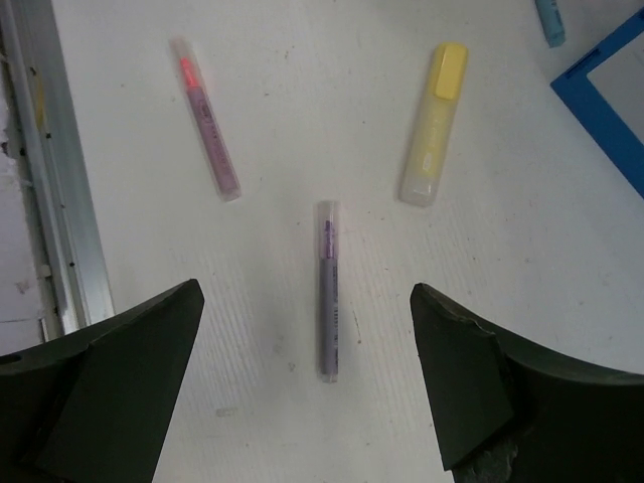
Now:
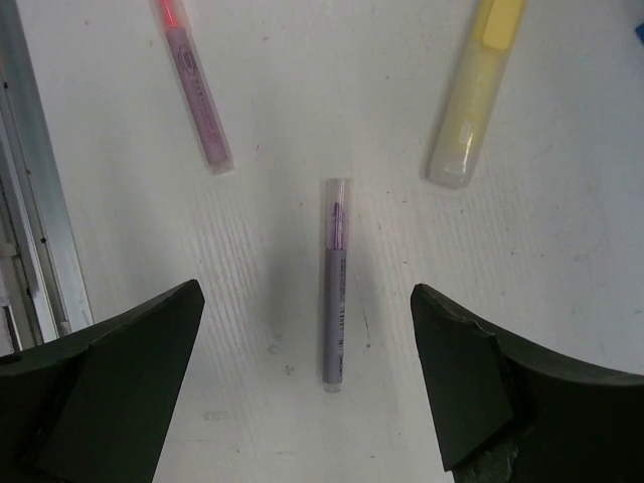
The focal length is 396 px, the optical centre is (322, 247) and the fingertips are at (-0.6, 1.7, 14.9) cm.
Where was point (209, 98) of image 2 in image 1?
[222, 140]
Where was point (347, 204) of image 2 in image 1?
[336, 222]
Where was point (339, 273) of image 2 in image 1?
[332, 278]
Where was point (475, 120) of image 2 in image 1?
[435, 152]
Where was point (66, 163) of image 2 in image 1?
[98, 196]
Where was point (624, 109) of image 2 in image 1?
[550, 142]
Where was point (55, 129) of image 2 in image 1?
[90, 169]
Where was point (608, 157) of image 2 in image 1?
[542, 179]
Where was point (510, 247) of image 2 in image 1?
[472, 253]
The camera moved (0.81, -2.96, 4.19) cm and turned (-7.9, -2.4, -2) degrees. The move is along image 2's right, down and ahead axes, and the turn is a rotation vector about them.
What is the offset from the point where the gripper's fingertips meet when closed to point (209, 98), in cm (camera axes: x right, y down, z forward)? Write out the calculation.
In image 1: (222, 140)
Lens distortion: small
Corrected for the turn = (222, 140) rotated by (7.9, 2.4, 2) degrees = (240, 77)
Disparity in x = 240 − 209 = 31 px
Pixels from centre = 240 − 322 = -82 px
Depth = (focal length × move right − pixels from centre × move ahead) / disparity = (396 × 0.81 − (-82) × 4.19) / 31 = (320.76 − (-343.58)) / 31 = 664.34 / 31 = 21.4 cm
Right of the camera = (x − centre x) × depth / focal length = (209 − 322) × 21.4 / 396 = -6.1 cm
Down from the camera = (y − centre y) × depth / focal length = (98 − 247) × 21.4 / 396 = -8.1 cm
From the fingertips = (right, down, depth) − fingertips = (-6.1, -8.1, 21.4) − (-0.6, 1.7, 14.9) = (-5.5, -9.8, 6.5) cm
Between the fingers? no
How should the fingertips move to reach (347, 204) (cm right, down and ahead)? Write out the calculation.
In image 1: (336, 222)
Lens distortion: small
Corrected for the turn = (336, 222) rotated by (7.9, 2.4, 2) degrees = (355, 167)
Disparity in y = 167 − 204 = -37 px
Pixels from centre = 167 − 247 = -80 px
Depth = (focal length × move down − pixels from centre × move ahead) / disparity = (396 × (-2.96) − (-80) × 4.19) / (-37) = (-1172.16 − (-335.2)) / (-37) = -836.96 / (-37) = 22.6 cm
Right of the camera = (x − centre x) × depth / focal length = (347 − 322) × 22.6 / 396 = 1.4 cm
Down from the camera = (y − centre y) × depth / focal length = (204 − 247) × 22.6 / 396 = -2.5 cm
From the fingertips = (right, down, depth) − fingertips = (1.4, -2.5, 22.6) − (-0.6, 1.7, 14.9) = (2.0, -4.2, 7.7) cm
Between the fingers? no
